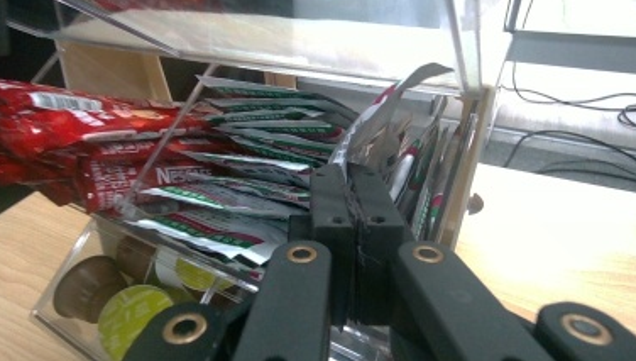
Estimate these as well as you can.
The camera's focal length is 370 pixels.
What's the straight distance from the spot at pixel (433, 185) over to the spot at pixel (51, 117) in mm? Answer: Straight line: 154mm.
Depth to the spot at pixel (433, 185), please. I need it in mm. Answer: It's about 138mm away.
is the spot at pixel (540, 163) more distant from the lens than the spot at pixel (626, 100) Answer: No
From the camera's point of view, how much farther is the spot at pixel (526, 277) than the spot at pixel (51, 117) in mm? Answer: Estimated 214mm.
